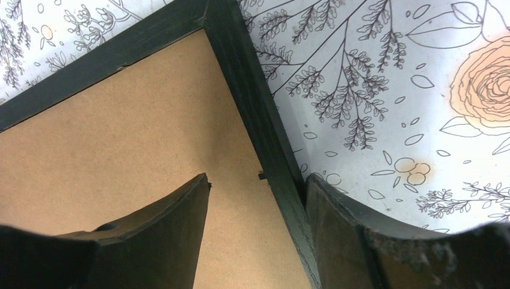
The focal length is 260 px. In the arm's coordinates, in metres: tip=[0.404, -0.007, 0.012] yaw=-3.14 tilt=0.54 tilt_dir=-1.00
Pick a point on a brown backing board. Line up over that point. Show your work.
Brown backing board: at (149, 129)
Going straight down, the gripper lands at: (259, 174)
Gap right in the picture ≈ -0.073 m
Gap up in the picture ≈ 0.020 m
Picture right, in the arm's axes = (cos(yaw), sin(yaw)) = (cos(-3.14), sin(-3.14)) = (-1.000, -0.002)
Picture up, in the arm's axes = (-sin(yaw), cos(yaw)) = (0.002, -1.000)
Move = gap right × picture right + gap up × picture up = -0.073 × (-1.000, -0.002) + 0.020 × (0.002, -1.000) = (0.073, -0.020) m
New position = tip + move = (0.404, -0.007) + (0.073, -0.020) = (0.477, -0.027) m
Distance to move = √(0.073² + (-0.020)²) = 0.076 m
Lined up already (within 0.02 m)? 0.076 ≥ 0.02, so no
